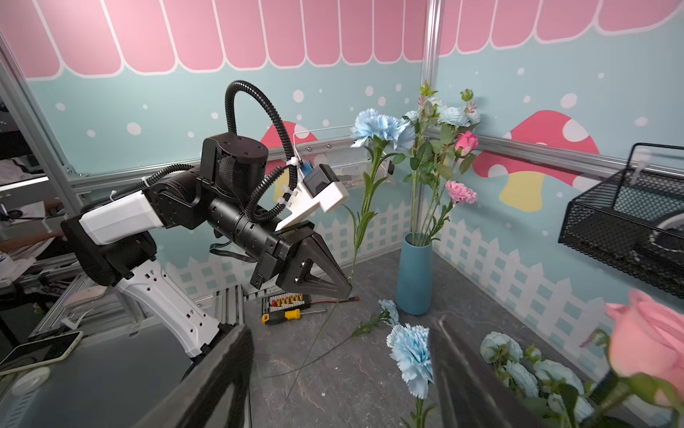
Operator: The spot occupied by the teal vase located at (414, 280) is where the small blue carnation located at (388, 305) needs to end up; what move in the camera's left/right, up/down and forward/back directions gets it there? In m, please.
Robot: 0.067 right / 0.070 up / 0.017 back
Operator: With an aperture of 0.2m, is the gripper too narrow for the teal vase? Return a boolean.
Robot: false
